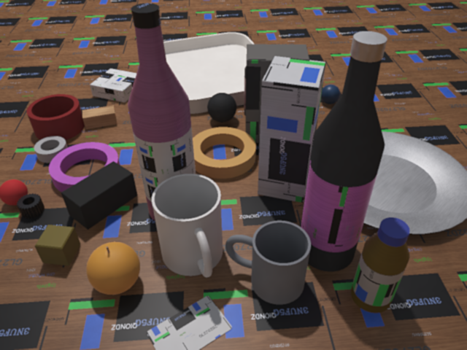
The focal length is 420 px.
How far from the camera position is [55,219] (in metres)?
0.631

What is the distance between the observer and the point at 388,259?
0.448 meters

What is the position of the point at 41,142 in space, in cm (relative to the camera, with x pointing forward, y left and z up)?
(74.6, 33.9, 5.7)

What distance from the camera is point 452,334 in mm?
486

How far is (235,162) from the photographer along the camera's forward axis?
690mm

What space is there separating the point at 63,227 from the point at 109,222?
0.074 meters

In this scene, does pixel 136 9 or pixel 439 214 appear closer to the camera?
pixel 136 9

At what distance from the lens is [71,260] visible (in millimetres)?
569

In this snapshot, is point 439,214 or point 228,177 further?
point 228,177

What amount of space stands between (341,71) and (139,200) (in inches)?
22.88

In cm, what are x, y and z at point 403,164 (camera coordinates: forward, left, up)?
(71.4, -28.8, 1.8)

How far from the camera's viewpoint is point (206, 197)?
0.561 metres

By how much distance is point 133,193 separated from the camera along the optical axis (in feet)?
2.153

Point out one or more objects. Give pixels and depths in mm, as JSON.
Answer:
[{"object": "ball", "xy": [330, 94], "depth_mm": 843}, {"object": "mug", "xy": [186, 233], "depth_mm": 497}]

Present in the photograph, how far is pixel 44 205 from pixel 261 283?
0.368 metres

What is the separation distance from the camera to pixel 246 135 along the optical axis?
747mm

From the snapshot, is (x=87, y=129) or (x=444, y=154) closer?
(x=444, y=154)

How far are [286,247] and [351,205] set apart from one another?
0.112 meters
